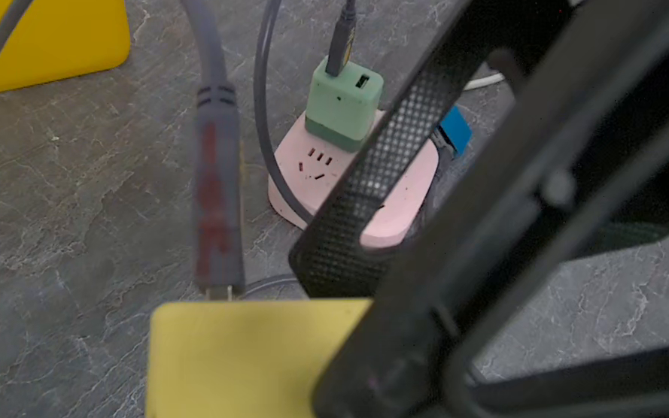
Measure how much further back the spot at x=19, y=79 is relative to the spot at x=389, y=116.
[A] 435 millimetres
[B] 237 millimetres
B

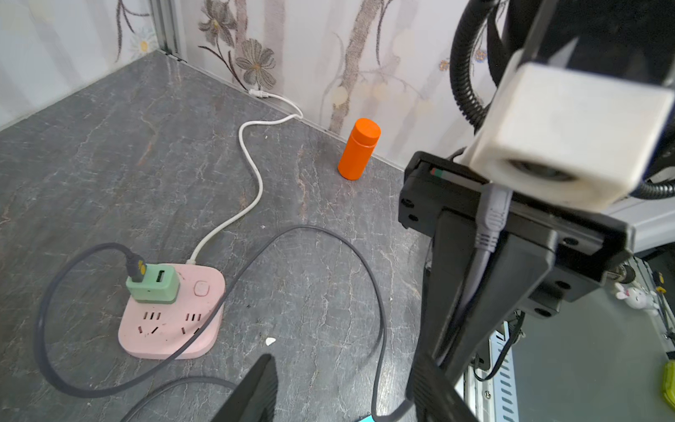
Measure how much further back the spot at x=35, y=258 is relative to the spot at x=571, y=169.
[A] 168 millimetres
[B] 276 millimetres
B

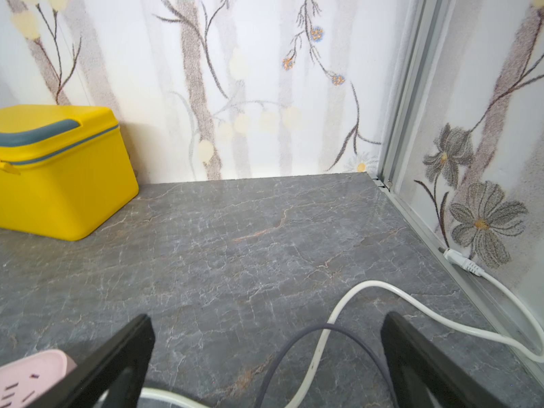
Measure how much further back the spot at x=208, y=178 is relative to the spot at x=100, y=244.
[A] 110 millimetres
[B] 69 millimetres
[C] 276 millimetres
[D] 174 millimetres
D

